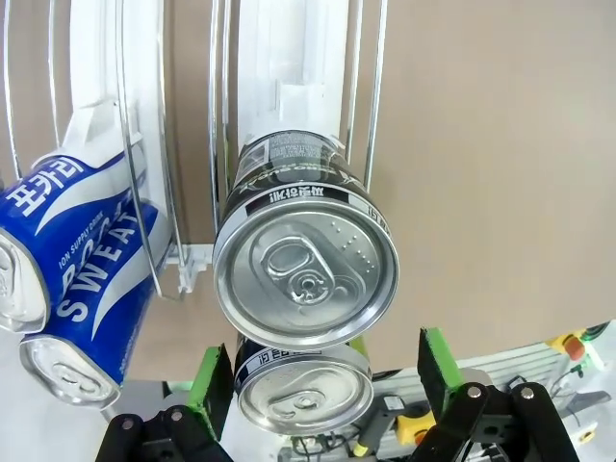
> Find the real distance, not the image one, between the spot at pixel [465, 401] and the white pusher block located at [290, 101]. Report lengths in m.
Approximately 0.187 metres.
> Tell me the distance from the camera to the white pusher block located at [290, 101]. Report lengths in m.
Approximately 0.203 metres.
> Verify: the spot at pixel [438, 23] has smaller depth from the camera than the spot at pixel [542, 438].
No.
